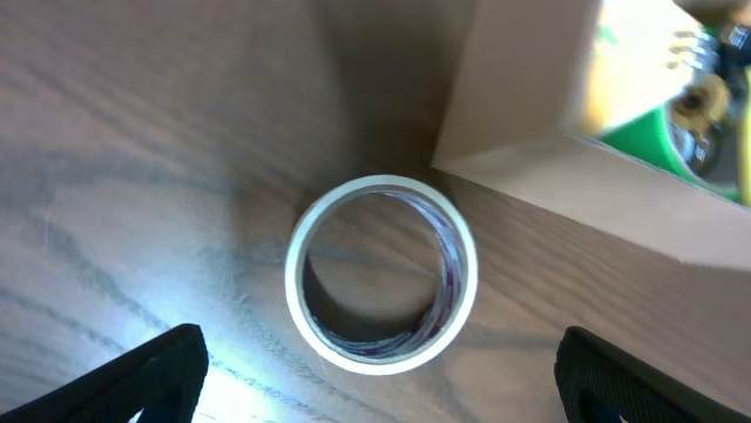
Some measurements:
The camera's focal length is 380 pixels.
(1) If the camera had to face away from the box seen at [512, 146], which way would it rotate, right or left?
Solution: left
(2) Which side should I shove the box seen at [512, 146] from, right or left, so it slides out of the frame across the closer side edge?
Solution: left
